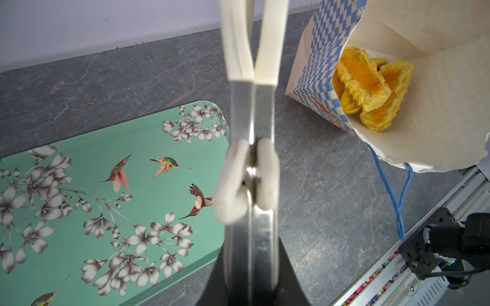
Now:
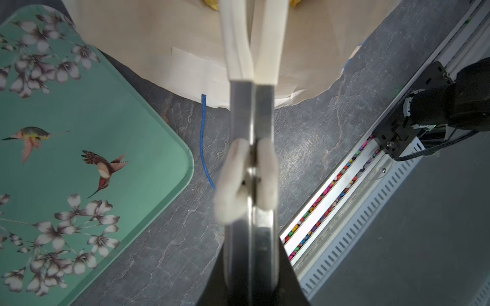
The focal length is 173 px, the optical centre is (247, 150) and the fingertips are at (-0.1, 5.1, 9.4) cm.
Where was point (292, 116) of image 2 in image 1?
[336, 211]
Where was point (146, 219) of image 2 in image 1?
[210, 256]
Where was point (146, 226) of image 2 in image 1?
[208, 262]
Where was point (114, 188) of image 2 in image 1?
[199, 219]
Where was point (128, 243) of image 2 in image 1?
[189, 273]
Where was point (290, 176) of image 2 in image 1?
[330, 262]
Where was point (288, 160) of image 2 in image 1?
[330, 246]
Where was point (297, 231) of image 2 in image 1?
out of view
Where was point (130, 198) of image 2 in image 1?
[206, 231]
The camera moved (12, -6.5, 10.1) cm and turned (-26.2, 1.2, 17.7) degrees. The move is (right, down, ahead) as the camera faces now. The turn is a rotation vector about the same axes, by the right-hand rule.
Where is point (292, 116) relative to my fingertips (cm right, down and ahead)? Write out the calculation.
In image 1: (336, 211)
Lens distortion: small
With the camera's turn undone = (336, 211) rotated by (26.2, -1.2, -17.7) degrees = (332, 102)
Disparity in x = 332 - 292 = 40 px
Pixels from centre = 332 - 247 = 85 px
Depth = (focal length * move right - pixels from centre * move ahead) / disparity = (173 * 12 - 85 * 10.1) / 40 = (2076 - 858.5) / 40 = 1217.5 / 40 = 30.4 cm
Right of the camera ~ 7.9 cm
Down from the camera ~ -5.8 cm
From the fingertips = (right, down, depth) - fingertips = (7.9, -5.8, 30.4) - (-0.1, 5.1, 9.4) = (8.0, -10.9, 21.0) cm
Would the fingertips close on that exact spot? no
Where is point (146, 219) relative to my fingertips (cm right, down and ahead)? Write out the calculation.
In image 1: (210, 256)
Lens distortion: small
With the camera's turn undone = (210, 256) rotated by (26.2, -1.2, -17.7) degrees = (230, 173)
Disparity in x = 230 - 146 = 84 px
Pixels from centre = 230 - 247 = -17 px
Depth = (focal length * move right - pixels from centre * move ahead) / disparity = (173 * 12 - (-17) * 10.1) / 84 = (2076 - (-171.7)) / 84 = 2247.7 / 84 = 26.8 cm
Right of the camera ~ -15.9 cm
Down from the camera ~ 10.1 cm
From the fingertips = (right, down, depth) - fingertips = (-15.9, 10.1, 26.8) - (-0.1, 5.1, 9.4) = (-15.8, 5.0, 17.4) cm
Would the fingertips close on that exact spot? no
